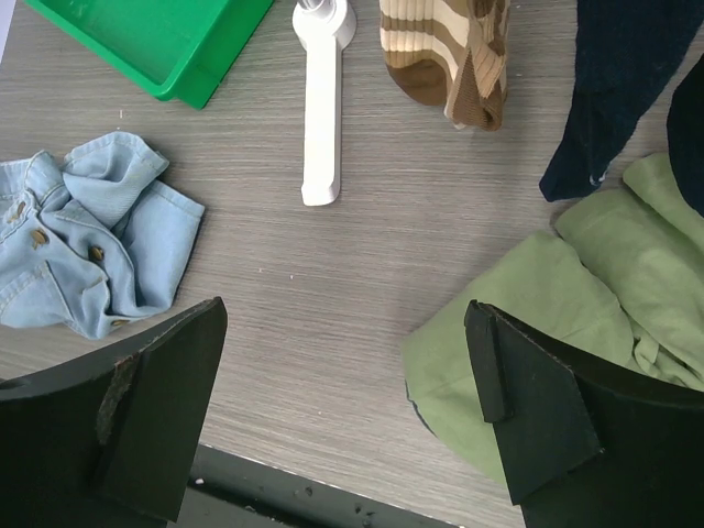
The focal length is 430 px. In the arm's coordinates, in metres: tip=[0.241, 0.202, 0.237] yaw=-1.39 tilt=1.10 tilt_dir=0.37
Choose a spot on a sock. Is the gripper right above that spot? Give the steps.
Sock: pixel (443, 46)
Spot straight below the gripper: (434, 331)
Offset right in the picture ≈ 0.022 m
Offset up in the picture ≈ 0.196 m
Picture right, in the arm's axes = (cos(yaw), sin(yaw)) = (cos(-1.39), sin(-1.39)) = (0.180, -0.984)
Picture up, in the arm's axes = (-sin(yaw), cos(yaw)) = (0.984, 0.180)
Move = offset right × picture right + offset up × picture up = 0.022 × (0.180, -0.984) + 0.196 × (0.984, 0.180) = (0.197, 0.014) m
New position = tip + move = (0.241, 0.202) + (0.197, 0.014) = (0.438, 0.216) m
Length of the move = √(0.197² + 0.014²) = 0.197 m
Lined up (within 0.02 m)? 0.197 ≥ 0.02, so no
